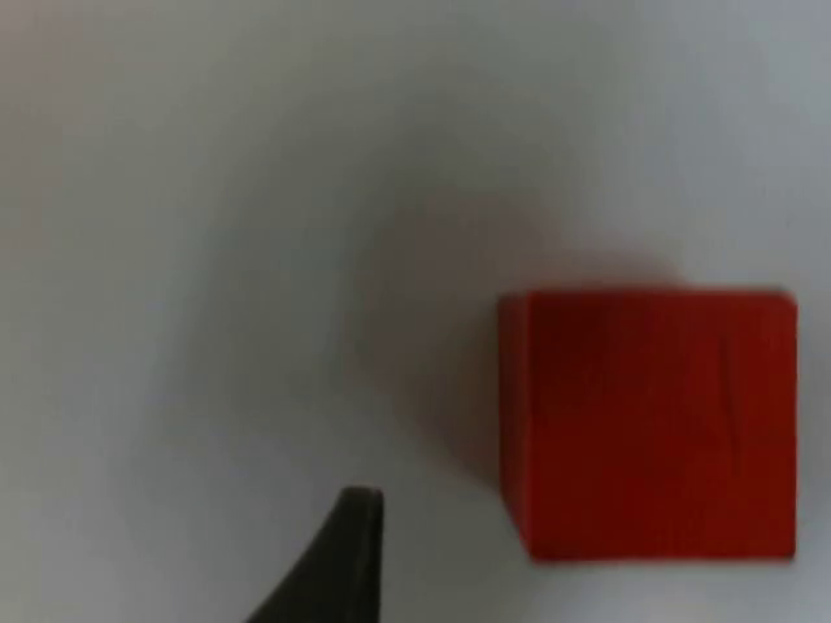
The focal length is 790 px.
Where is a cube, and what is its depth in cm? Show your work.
Pixel: (649, 422)
Endpoints: (647, 288), (649, 559)
Apparent span = √((649 − 647)² + (559 − 288)²) = 271 px
Real span ≈ 5.0 cm
Distance = focal length × real span ÷ apparent span = 790 × 5.0 ÷ 271 = 14.6 cm
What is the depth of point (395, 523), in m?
0.197
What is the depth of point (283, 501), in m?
0.197
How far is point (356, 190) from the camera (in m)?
0.196
